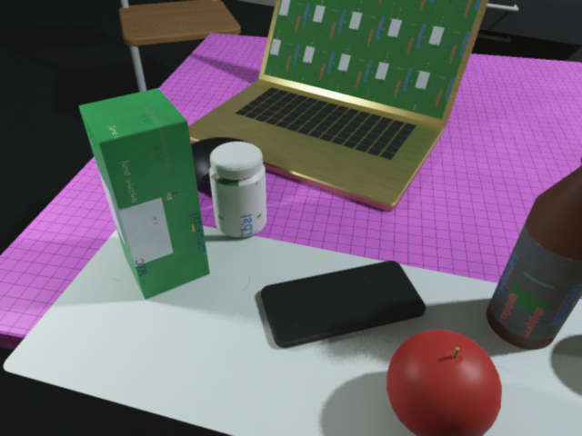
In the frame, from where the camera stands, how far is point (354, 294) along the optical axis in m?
0.467

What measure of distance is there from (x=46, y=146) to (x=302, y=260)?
1841 mm

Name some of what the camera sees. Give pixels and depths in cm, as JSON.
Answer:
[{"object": "jar", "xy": [238, 189], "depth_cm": 48.9}, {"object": "phone", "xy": [340, 302], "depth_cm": 45.8}, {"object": "box", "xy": [150, 187], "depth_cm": 39.7}, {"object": "laptop", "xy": [353, 92], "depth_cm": 77.8}]

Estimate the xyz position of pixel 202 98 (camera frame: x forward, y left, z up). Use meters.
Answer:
(0.814, 0.154, 0.208)

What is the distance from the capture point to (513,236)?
54.9 centimetres

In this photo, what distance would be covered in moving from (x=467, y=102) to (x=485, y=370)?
599 mm

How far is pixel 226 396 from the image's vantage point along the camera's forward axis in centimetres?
39.1

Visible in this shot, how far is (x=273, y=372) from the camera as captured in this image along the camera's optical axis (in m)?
0.409

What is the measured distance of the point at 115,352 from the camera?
0.422 m

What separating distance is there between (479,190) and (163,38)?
1458 millimetres

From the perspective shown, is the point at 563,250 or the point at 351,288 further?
the point at 351,288

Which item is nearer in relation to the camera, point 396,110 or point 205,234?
point 205,234

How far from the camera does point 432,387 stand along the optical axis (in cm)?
32.3

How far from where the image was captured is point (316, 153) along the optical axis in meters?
0.660

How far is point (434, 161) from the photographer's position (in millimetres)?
671

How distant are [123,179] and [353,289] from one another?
9.56 inches

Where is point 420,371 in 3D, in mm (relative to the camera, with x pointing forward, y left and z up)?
(332, -92, -109)

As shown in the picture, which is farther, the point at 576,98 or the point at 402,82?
the point at 576,98
